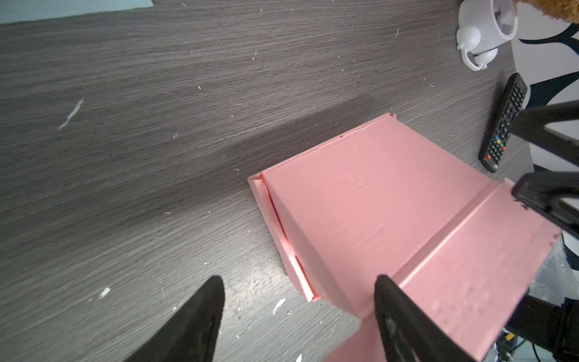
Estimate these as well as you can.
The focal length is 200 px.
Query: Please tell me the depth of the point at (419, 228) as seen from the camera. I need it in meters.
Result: approx. 0.122 m
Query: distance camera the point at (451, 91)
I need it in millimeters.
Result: approx. 316 mm
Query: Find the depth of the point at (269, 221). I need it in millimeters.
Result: approx. 163 mm
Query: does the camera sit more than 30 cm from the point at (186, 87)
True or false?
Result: false
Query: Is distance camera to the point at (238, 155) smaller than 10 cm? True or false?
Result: false
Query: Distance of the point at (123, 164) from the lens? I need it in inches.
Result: approx. 5.8 in
